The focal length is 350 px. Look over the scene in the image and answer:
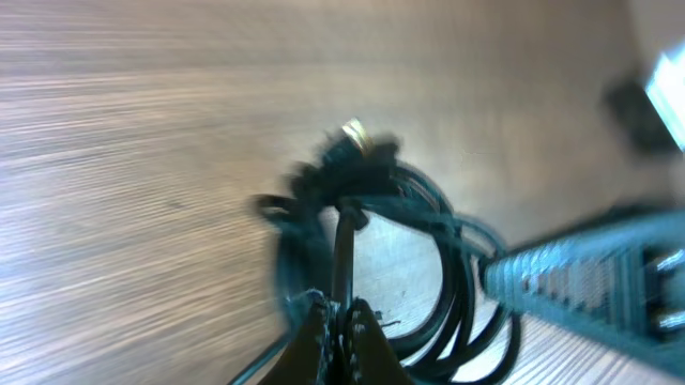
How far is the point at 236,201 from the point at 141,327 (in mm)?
88

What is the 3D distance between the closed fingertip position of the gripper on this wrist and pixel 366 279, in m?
0.174

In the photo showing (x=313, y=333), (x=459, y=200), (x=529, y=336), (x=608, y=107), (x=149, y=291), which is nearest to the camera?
(x=313, y=333)

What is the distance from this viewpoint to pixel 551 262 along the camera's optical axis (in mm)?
137

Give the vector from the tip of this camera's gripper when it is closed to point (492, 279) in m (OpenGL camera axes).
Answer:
(0.064, -0.003, -0.051)

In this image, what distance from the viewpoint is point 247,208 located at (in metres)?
0.228

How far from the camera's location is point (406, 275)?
285 mm

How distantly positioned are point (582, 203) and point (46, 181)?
52.7 centimetres

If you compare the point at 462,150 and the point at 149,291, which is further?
the point at 462,150

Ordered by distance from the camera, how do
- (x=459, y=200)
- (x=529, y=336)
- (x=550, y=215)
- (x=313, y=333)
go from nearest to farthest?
(x=313, y=333), (x=459, y=200), (x=529, y=336), (x=550, y=215)

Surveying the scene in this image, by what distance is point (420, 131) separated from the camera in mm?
313

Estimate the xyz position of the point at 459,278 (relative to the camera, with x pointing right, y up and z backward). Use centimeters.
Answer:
(5.4, -3.9, -16.0)

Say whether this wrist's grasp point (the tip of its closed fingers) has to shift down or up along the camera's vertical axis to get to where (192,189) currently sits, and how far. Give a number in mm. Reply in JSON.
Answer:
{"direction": "up", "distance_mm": 36}

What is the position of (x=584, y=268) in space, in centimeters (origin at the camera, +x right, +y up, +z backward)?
(9.3, -2.9, -13.2)

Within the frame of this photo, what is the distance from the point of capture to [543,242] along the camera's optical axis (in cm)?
14.3

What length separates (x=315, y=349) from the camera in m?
0.065

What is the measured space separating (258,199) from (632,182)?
22.26 inches

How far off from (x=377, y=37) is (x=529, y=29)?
0.804ft

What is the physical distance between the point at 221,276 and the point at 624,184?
56.9 centimetres

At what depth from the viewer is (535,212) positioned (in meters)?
0.385

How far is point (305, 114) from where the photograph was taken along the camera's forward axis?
25.8 centimetres

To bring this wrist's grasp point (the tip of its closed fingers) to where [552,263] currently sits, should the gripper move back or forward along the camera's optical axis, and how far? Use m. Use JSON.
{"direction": "forward", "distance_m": 0.042}

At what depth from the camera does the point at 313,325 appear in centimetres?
7.5

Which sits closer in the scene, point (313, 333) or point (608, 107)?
point (313, 333)

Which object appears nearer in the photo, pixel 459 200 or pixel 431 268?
pixel 431 268

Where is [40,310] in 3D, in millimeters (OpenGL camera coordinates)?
(-151, -58, -171)

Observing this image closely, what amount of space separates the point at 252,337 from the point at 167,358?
0.048 meters
